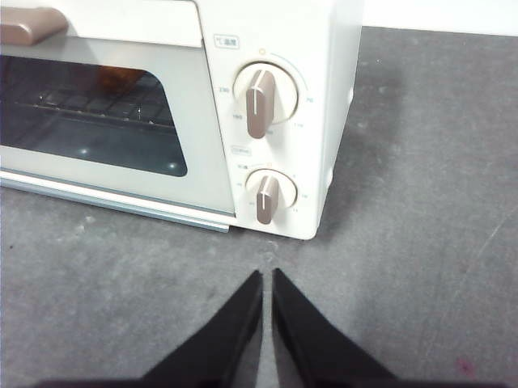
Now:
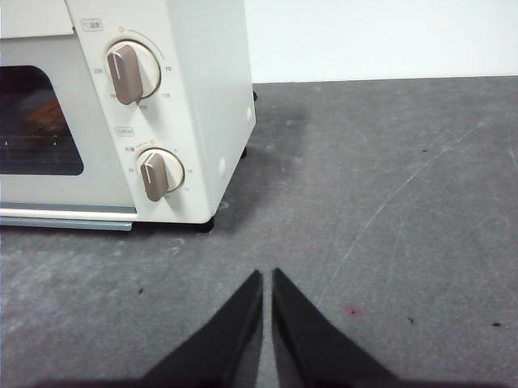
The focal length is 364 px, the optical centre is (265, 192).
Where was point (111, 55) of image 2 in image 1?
[251, 90]
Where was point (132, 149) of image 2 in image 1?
[245, 167]
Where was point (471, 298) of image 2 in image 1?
out of view
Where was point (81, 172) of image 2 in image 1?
[184, 175]
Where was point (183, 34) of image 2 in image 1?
[333, 57]
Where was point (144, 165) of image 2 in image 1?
[261, 193]
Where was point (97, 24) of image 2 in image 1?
[233, 42]
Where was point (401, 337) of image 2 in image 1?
out of view
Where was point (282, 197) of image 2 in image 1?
[381, 201]
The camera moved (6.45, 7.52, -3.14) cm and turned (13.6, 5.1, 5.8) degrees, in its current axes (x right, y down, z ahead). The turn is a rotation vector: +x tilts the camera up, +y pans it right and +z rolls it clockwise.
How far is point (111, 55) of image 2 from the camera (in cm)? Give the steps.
Same point in image 1: (251, 90)
Lens distortion: small
Corrected for the turn = (251, 90) rotated by (-13.6, -5.1, -5.8) degrees = (214, 182)
Parallax in y = 182 - 55 = 127 px
Pixels from centre = 182 - 192 = -10 px
Depth = (focal length · move down - pixels from centre · move ahead) / parallax = (364 · 7.52 - (-10) · (-3.14)) / 127 = (2737.28 - 31.4) / 127 = 2705.88 / 127 = 21.3 cm
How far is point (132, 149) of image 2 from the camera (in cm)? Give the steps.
Same point in image 1: (245, 167)
Lens distortion: small
Corrected for the turn = (245, 167) rotated by (-13.6, -5.1, -5.8) degrees = (214, 258)
Parallax in y = 258 - 149 = 109 px
Pixels from centre = 258 - 192 = 66 px
Depth = (focal length · move down - pixels from centre · move ahead) / parallax = (364 · 7.52 - 66 · (-3.14)) / 109 = (2737.28 - (-207.24)) / 109 = 2944.52 / 109 = 27.0 cm
